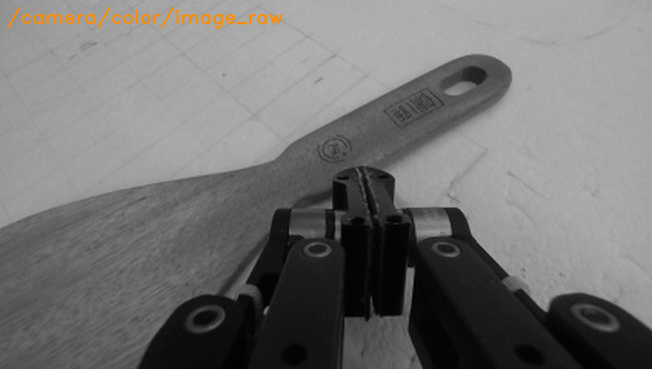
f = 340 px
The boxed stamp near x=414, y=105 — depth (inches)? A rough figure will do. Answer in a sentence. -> Relative to the camera, the boxed stamp near x=414, y=105 sits at a depth of 5 inches.
